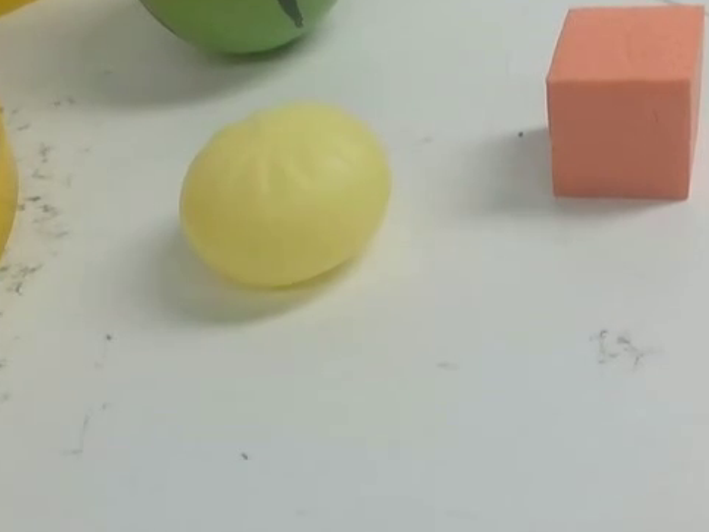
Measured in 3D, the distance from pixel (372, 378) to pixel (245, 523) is 5 cm.
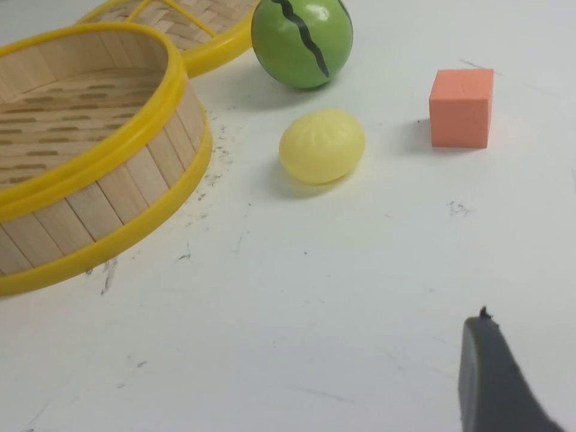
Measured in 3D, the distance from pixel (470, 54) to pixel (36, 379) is 35 cm.
